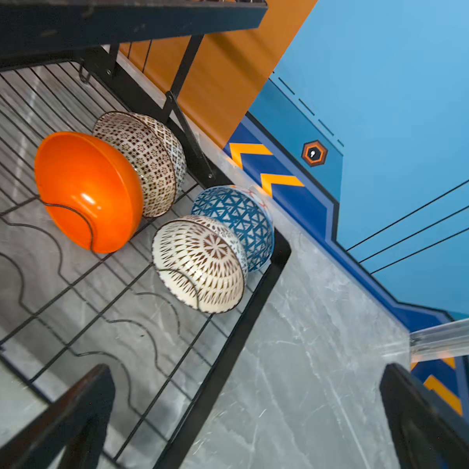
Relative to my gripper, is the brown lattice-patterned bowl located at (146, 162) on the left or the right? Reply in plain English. Left, judging by the image.
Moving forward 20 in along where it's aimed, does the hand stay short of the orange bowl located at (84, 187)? Nope
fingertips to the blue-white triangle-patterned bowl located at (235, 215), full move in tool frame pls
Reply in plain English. Move the gripper 0.6 in left, 1.5 in down and 8.4 in forward.
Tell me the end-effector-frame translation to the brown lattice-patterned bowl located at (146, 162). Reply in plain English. Measured from the fingertips in the gripper's own frame, the brown lattice-patterned bowl located at (146, 162) lies 4.1 in left, 0.9 in up and 8.1 in forward.
